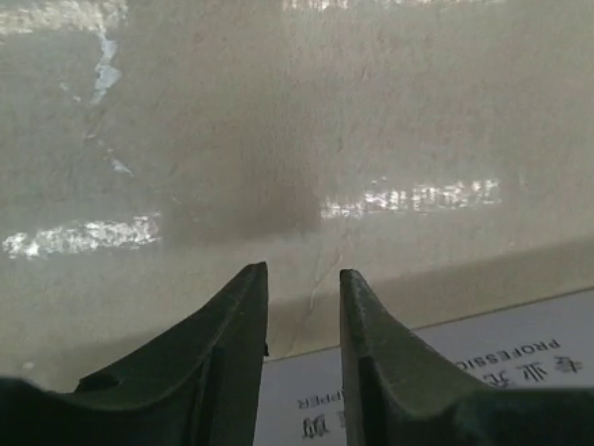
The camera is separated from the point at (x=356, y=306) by 11.0 cm.
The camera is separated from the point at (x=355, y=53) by 15.9 cm.
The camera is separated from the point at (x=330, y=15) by 15.4 cm.
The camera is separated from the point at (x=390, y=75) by 16.3 cm.
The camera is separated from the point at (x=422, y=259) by 19.0 cm.
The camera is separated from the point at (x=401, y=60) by 16.1 cm.
